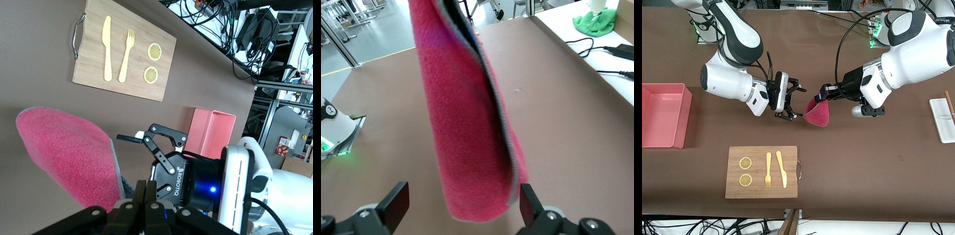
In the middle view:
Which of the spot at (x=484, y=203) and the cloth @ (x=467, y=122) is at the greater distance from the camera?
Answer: the spot at (x=484, y=203)
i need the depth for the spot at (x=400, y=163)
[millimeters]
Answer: 580 mm
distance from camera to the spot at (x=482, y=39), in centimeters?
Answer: 104 cm
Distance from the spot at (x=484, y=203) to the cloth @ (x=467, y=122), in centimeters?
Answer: 10 cm
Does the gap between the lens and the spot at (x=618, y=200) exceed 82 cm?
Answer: no
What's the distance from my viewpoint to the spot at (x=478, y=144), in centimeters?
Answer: 17 cm
